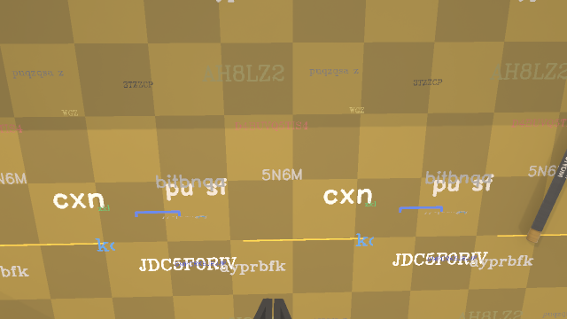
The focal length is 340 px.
Q: What two moves in the plane normal to the approach direction would put the TCP in line with the surface at 556,97? I need it in inches. Reply in plain English.
A: 7.7 inches to the right and 2.9 inches up in the end effector's frame.
Q: Which way is the pencil at 548,201, left or right of the gripper jaws? Tell me briefly.
A: Confirmed: right.
Q: I need to center on the surface at 431,211. Shift left or right? Tell me briefly.
A: Right!
Q: Which direction, left or right, aligns the end effector with the surface at 368,276? Tell me briefly.
A: The surface at 368,276? right.
Q: Please estimate how far the pencil at 548,201 lies ahead of the gripper tips along its pointing axis. I need it in inches. Tell me briefly.
A: Estimated 4.7 inches.
